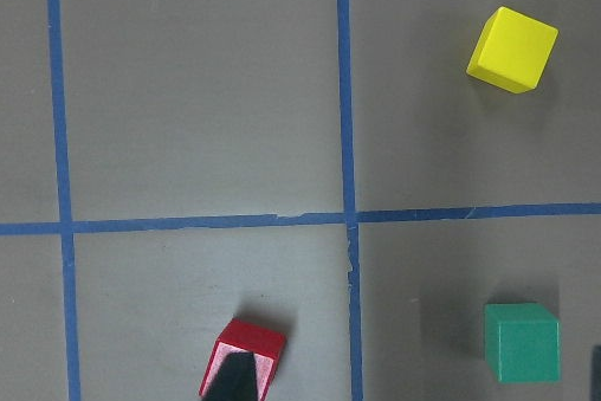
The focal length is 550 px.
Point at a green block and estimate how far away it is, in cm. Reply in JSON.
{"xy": [522, 343], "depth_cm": 43.1}
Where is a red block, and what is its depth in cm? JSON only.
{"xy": [258, 336], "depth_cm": 45.9}
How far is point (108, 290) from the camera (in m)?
0.468
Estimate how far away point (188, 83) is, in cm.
46.5
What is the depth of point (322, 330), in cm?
47.5
